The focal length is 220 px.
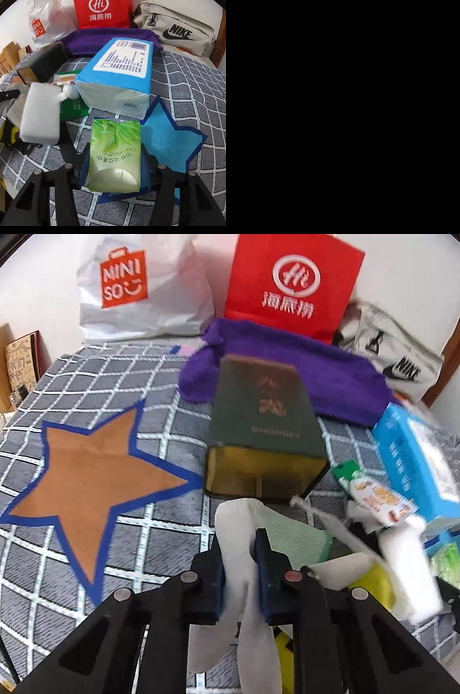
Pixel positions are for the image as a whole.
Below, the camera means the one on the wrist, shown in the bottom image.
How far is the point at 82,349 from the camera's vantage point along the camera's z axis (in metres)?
0.274

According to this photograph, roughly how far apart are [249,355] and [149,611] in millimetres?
345

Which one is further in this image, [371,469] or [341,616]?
[371,469]

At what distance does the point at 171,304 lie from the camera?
0.265 m

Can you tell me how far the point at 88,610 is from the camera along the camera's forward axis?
0.097m

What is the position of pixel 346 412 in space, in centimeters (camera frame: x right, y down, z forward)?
(14.2, -6.5, 23.6)

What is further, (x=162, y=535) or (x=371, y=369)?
(x=371, y=369)

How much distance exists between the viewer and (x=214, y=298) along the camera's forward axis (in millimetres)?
336

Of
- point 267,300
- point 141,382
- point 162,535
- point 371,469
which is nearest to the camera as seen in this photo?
point 162,535

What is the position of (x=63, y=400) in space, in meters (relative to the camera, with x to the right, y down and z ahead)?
(-0.210, -0.084, 0.205)

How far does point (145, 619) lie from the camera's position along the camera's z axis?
62 mm

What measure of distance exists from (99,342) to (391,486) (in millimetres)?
498

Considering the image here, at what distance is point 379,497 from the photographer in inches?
6.23

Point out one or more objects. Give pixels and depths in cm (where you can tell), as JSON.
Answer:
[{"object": "Miniso bag", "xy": [140, 291]}, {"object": "white sponge block", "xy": [411, 574]}, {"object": "purple towel", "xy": [343, 381], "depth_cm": 33.0}, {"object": "red paper bag", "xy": [292, 287]}, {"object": "white glove", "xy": [234, 527], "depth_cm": 11.2}, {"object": "orange star", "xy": [90, 475], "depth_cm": 15.6}]

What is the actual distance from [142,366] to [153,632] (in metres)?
0.298

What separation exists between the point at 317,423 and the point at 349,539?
0.313 feet

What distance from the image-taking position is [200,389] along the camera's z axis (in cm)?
21.6

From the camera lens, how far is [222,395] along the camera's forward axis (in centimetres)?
14.7
